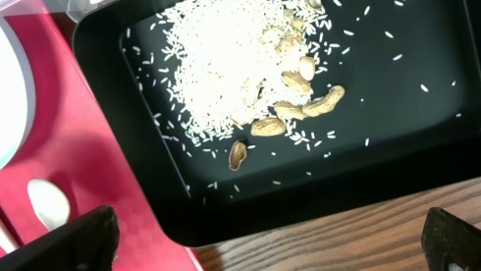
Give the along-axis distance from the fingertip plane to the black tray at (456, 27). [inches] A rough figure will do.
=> 6 inches
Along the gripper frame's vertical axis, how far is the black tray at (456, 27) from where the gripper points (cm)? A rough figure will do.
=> 3 centimetres up
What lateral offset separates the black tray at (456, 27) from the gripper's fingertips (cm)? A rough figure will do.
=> 13 centimetres to the right
